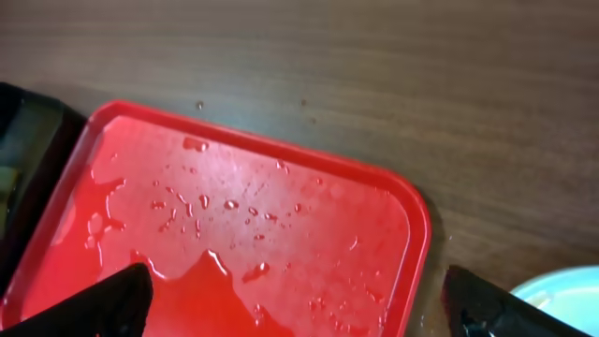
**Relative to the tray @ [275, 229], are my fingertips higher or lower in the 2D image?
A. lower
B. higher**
A.

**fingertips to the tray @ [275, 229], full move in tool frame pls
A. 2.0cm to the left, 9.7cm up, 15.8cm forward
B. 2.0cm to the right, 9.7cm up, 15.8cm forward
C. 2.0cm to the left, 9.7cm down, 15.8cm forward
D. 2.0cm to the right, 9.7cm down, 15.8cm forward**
C.

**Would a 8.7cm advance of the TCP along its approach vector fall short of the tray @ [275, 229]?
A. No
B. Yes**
B.

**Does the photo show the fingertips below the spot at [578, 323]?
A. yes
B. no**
B.

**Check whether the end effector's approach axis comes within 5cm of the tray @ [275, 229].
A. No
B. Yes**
A.

